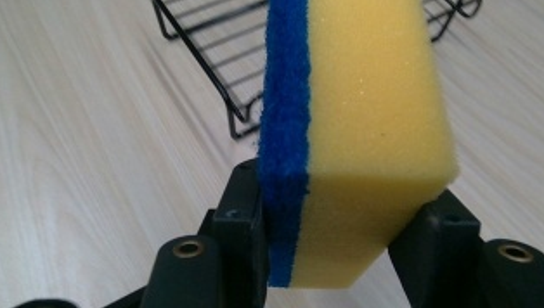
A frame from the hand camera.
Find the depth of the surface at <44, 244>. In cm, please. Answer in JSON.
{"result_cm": 22.2}

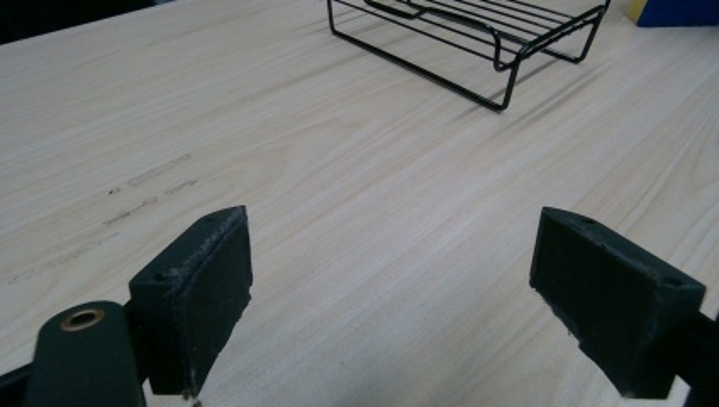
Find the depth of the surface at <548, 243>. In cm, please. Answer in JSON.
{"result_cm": 9.1}

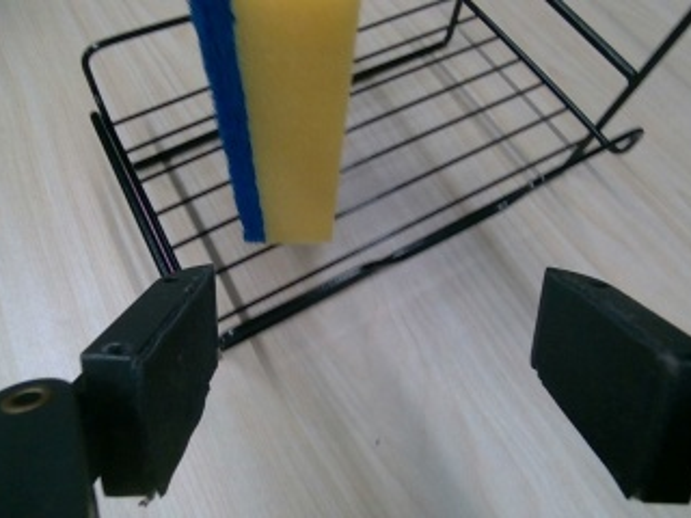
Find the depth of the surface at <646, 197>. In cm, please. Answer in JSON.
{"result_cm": 24.8}

